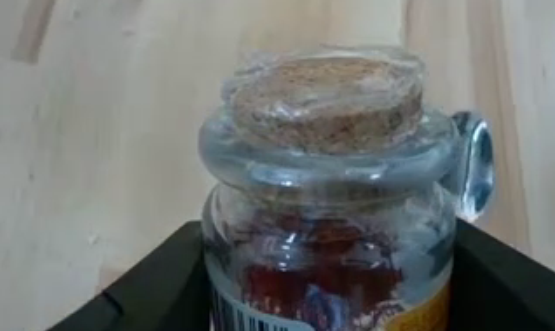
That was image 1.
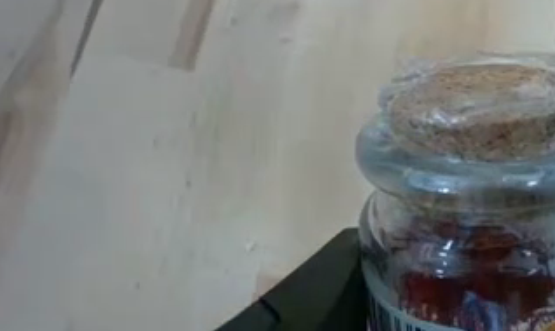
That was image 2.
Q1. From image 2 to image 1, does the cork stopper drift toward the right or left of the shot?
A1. Left.

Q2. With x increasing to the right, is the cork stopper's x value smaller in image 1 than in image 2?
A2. Yes.

